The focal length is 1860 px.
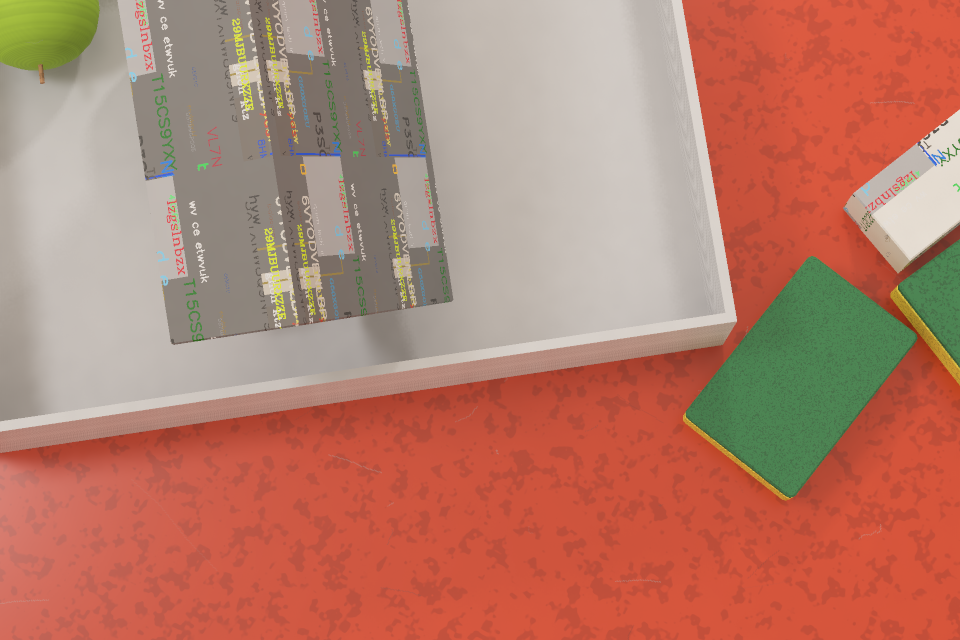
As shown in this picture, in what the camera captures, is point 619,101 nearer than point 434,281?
No

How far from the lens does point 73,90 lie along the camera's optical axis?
40.33 inches

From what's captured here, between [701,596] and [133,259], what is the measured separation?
13.90 inches

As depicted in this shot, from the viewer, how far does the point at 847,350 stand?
0.963 metres

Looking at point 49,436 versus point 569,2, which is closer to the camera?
point 49,436

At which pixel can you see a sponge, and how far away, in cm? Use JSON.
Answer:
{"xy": [799, 378], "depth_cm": 96.2}

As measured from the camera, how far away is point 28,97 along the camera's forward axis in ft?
3.362

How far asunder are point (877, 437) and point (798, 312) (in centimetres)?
8.0

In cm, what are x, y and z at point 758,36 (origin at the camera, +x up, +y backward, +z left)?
(15.5, -102.0, -15.3)

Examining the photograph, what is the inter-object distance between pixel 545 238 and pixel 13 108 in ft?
0.991

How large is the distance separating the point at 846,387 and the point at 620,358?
11.8cm

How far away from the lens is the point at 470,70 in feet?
3.342

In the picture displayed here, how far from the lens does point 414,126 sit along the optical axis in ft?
3.085

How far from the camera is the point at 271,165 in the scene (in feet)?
2.648

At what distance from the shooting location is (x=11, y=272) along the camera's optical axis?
100.8 cm

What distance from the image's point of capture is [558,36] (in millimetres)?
1020

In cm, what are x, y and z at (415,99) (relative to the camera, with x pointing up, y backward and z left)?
(11.2, -94.6, 3.3)
